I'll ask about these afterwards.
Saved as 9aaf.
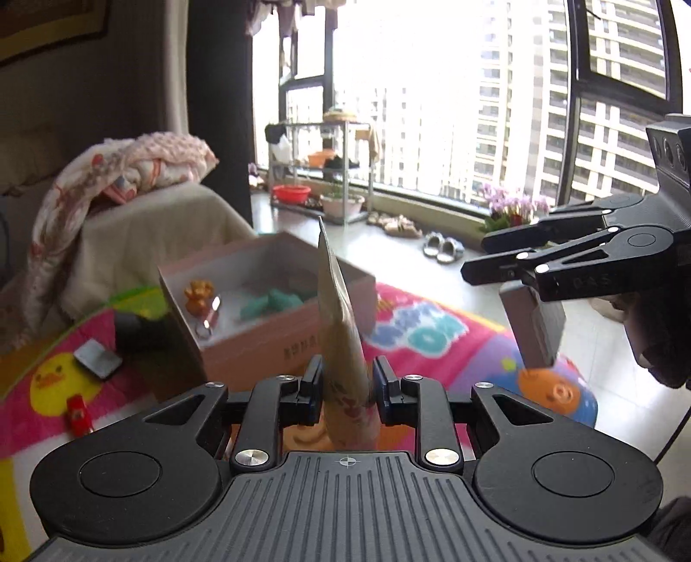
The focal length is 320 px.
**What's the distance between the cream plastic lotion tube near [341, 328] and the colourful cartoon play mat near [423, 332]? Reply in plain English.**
0.277 m or so.

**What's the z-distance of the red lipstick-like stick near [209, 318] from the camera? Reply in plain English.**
That's 0.363 m.

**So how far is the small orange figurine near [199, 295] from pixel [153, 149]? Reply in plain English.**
It's about 0.286 m.

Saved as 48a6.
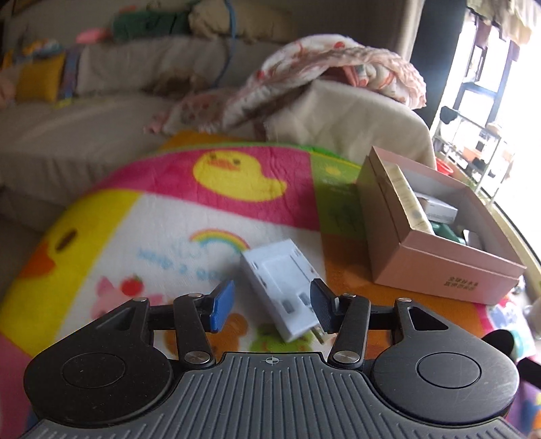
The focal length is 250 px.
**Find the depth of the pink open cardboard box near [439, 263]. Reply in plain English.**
0.191 m from the camera.

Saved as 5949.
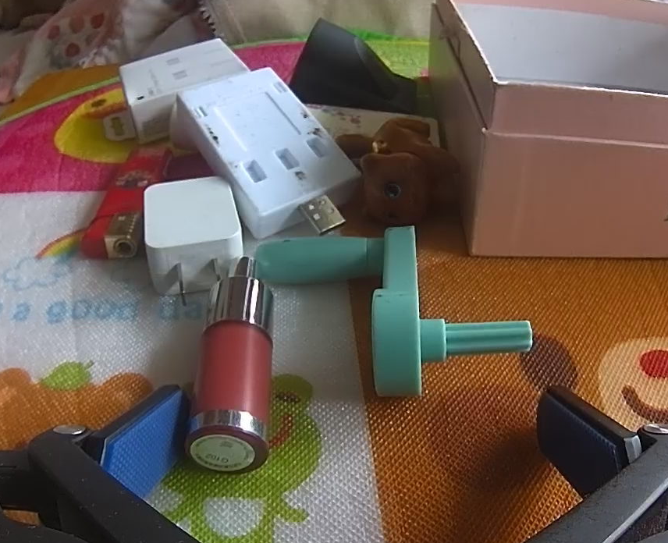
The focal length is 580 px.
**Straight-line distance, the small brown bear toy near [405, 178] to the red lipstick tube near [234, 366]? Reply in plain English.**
0.101 m

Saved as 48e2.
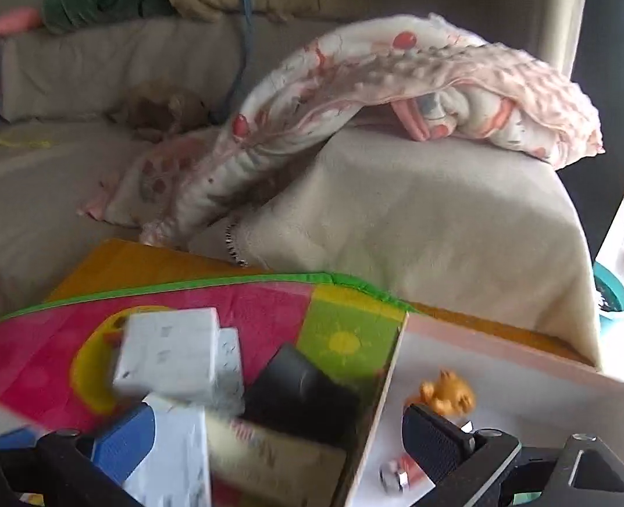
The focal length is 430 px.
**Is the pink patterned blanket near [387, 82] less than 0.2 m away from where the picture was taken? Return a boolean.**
False

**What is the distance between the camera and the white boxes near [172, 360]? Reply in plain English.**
About 0.275 m from the camera.

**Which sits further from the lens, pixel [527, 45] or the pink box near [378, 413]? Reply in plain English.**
Pixel [527, 45].

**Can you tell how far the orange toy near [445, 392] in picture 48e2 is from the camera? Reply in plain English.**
Close to 0.267 m.

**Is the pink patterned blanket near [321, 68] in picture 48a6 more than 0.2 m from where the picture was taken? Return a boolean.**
True

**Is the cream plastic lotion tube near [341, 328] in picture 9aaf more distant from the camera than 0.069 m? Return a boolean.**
True

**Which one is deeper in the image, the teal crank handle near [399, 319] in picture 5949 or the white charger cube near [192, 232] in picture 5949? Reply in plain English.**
Farther: the white charger cube

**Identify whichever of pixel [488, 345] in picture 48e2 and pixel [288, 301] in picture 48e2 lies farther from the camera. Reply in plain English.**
Pixel [288, 301] in picture 48e2 is the farther one.

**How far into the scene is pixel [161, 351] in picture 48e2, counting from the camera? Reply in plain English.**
Looks like 0.279 m.

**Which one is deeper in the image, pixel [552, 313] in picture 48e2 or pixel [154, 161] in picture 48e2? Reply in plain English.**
pixel [154, 161] in picture 48e2

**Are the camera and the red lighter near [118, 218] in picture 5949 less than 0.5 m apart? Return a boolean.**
True

